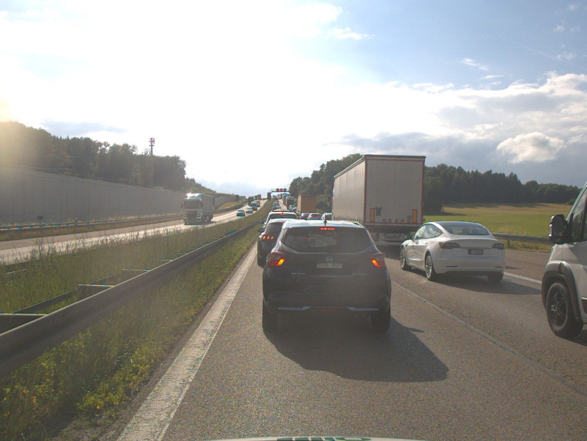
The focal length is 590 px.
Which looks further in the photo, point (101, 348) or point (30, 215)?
point (30, 215)

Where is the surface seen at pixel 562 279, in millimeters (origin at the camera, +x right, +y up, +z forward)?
(3694, -773, 8128)

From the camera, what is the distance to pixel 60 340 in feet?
16.0

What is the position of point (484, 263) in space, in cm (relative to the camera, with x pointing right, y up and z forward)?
(447, -96, 1391)

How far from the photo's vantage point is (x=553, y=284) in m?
8.18

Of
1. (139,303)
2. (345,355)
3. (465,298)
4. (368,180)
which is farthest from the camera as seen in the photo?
(368,180)

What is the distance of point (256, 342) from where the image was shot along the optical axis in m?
7.27

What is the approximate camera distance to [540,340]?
759 cm

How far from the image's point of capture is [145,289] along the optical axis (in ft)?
26.6

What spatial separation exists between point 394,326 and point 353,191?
2197cm

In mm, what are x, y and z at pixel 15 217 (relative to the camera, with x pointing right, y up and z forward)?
(-26353, 309, 56154)

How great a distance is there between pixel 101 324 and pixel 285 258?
2456mm

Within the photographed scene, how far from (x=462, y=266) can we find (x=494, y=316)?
4541mm

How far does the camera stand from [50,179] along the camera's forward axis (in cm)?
6481

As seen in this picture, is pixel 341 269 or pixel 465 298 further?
pixel 465 298

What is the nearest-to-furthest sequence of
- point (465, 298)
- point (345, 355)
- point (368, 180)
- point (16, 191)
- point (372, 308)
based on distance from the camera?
point (345, 355) → point (372, 308) → point (465, 298) → point (368, 180) → point (16, 191)

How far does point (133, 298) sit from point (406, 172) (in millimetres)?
19248

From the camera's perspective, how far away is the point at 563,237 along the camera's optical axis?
7589 millimetres

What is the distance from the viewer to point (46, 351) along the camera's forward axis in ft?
15.2

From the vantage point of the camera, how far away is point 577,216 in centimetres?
766

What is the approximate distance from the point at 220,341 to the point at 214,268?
611 centimetres

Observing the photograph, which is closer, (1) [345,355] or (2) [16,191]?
(1) [345,355]

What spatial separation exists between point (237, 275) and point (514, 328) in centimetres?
820
